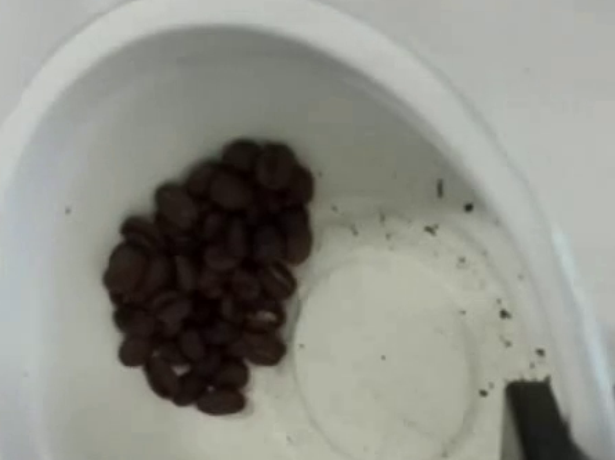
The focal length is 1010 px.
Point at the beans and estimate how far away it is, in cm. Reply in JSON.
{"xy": [217, 268], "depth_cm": 20.8}
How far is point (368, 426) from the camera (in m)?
0.210
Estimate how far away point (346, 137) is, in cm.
19.1
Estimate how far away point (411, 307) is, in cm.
19.7
